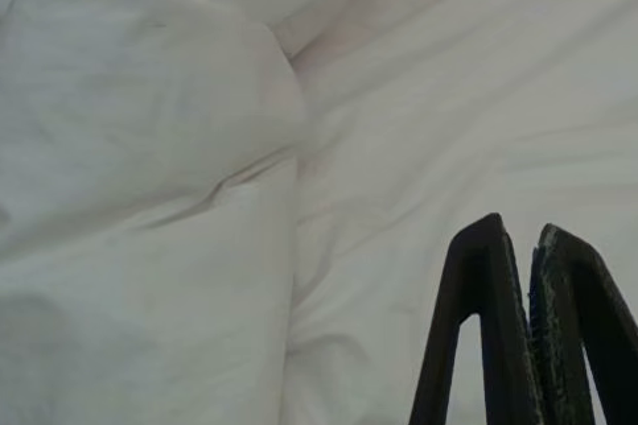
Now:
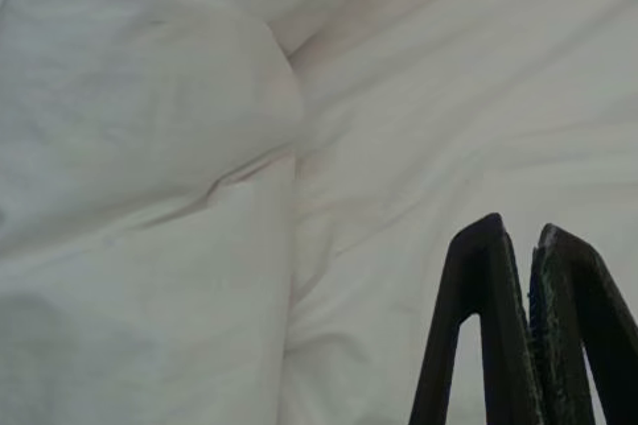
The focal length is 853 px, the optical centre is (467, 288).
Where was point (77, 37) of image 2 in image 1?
[82, 40]
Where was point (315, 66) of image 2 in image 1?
[317, 69]
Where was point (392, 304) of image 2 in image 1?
[394, 305]
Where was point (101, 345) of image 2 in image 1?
[104, 345]
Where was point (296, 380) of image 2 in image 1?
[298, 381]
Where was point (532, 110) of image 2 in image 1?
[533, 113]
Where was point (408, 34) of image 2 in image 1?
[409, 38]
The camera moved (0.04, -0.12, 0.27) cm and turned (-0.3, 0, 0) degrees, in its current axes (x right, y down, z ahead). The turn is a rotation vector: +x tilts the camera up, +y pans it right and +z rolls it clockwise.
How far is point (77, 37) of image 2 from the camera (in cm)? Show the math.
Match in image 1: (82, 40)
Lens distortion: small
Without the rotation = (82, 40) rotated by (0.3, 0, 0) degrees = (81, 35)
Parallax in x = 81 - 77 = 4 px, too small to triangulate
Depth ~ 31.6 cm
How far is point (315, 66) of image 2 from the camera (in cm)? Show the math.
Match in image 1: (317, 69)
Lens distortion: small
Without the rotation = (317, 69) rotated by (0.3, 0, 0) degrees = (317, 64)
Parallax in x = 317 - 315 = 2 px, too small to triangulate
Depth ~ 50.8 cm
